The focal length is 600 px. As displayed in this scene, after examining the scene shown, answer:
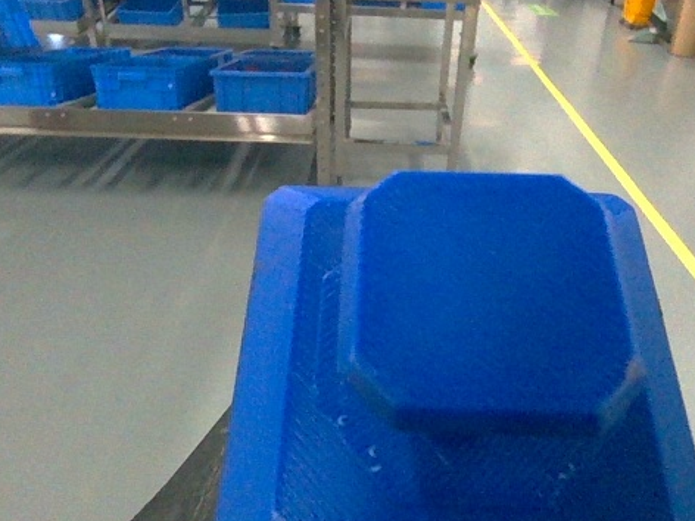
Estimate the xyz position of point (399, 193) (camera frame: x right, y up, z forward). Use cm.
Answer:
(0.6, 0.7, 6.4)

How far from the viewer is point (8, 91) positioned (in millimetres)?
2201

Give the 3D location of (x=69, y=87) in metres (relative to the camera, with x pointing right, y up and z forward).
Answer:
(-1.036, 0.651, 2.264)

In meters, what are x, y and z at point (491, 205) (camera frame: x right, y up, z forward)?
(0.016, 0.006, 0.065)

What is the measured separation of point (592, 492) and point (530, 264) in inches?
0.98

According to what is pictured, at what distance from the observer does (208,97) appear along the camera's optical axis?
2381 mm

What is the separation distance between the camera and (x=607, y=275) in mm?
61

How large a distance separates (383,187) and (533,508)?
1.47 inches

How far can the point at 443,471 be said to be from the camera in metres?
0.062

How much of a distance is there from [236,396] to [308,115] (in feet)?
7.090

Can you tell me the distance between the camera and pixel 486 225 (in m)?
0.064

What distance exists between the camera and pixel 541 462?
2.49 inches

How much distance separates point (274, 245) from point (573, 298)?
3.3cm

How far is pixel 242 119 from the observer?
2.159 metres

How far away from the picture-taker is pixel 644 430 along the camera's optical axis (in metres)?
0.065

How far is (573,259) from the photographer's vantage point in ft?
0.205

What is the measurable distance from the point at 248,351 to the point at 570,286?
0.035 meters

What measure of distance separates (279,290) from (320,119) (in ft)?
7.470
